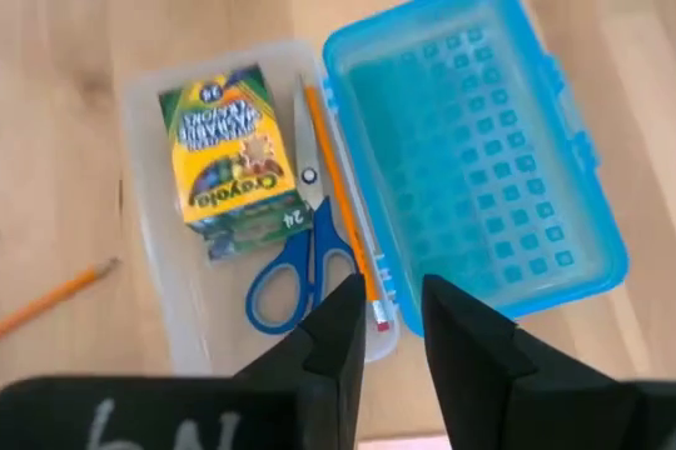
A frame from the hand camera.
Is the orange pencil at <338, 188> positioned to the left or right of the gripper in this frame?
left
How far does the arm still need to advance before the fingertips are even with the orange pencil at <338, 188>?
approx. 0.170 meters
